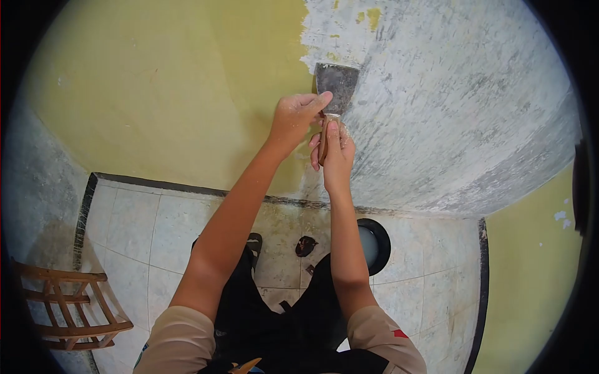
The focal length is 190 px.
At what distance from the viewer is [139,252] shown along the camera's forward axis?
0.74 metres

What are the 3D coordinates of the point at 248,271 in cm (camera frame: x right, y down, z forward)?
(-12.0, 21.2, 44.0)

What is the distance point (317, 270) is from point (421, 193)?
559mm

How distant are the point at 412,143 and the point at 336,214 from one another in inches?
11.75

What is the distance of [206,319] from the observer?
0.20 meters

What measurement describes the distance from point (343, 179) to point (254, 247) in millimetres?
601

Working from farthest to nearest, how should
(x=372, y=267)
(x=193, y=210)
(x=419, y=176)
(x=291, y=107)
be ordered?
(x=193, y=210) → (x=372, y=267) → (x=419, y=176) → (x=291, y=107)

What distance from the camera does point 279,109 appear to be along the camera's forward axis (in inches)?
11.87

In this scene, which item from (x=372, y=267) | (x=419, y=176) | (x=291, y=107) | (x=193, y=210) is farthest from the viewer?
(x=193, y=210)

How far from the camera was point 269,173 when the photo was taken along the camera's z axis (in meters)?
0.31

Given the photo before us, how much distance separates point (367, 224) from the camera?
753 millimetres

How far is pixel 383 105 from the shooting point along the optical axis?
1.131 ft

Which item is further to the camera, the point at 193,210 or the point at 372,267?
the point at 193,210

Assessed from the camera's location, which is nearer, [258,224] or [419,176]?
[419,176]

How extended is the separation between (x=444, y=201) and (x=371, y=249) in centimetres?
50.2

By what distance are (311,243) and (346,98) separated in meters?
0.69

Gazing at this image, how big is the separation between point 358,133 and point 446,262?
46.98 inches

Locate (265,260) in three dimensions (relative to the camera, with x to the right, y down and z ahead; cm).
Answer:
(-14.2, 34.2, 84.1)

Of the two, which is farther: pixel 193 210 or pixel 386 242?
pixel 193 210

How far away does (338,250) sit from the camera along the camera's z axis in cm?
39.5

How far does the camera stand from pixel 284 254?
0.87 meters

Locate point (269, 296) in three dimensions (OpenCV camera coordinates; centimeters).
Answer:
(-12.0, 50.1, 76.9)

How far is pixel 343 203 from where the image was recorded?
1.176 ft
